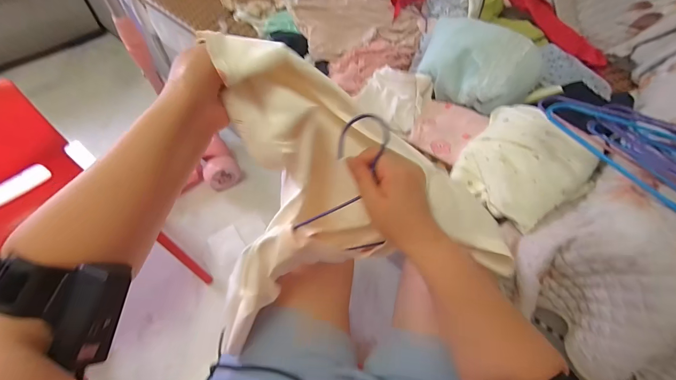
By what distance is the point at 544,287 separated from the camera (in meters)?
0.49

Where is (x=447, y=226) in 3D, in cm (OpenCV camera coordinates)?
(12.3, 4.1, 35.2)

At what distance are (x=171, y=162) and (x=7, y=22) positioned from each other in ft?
6.10

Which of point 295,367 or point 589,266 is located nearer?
point 295,367

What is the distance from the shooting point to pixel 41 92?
1.47 meters

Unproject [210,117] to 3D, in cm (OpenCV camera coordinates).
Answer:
(-11.5, -6.6, 28.0)

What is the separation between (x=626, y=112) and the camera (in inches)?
18.30

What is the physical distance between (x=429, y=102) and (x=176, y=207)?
80.5 centimetres

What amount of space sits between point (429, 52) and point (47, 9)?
177.8cm

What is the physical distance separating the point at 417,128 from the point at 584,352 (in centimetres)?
45.0

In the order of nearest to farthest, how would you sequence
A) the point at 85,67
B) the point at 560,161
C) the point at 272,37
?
the point at 560,161
the point at 272,37
the point at 85,67

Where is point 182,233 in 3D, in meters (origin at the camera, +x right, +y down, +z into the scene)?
(-0.479, 0.134, 0.961)

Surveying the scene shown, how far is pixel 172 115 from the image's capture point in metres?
0.26

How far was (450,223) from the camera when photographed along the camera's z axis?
35.2 centimetres

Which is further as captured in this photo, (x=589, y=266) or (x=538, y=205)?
(x=538, y=205)

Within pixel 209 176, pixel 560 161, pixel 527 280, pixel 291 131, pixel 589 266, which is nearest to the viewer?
pixel 291 131

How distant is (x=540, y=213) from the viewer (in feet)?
1.64

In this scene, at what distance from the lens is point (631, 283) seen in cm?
38.1

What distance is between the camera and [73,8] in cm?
147.8

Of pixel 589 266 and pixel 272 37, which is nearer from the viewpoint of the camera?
pixel 589 266

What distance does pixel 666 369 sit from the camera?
43.6 centimetres

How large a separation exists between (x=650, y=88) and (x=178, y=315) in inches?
47.76

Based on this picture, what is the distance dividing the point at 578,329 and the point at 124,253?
59.5cm
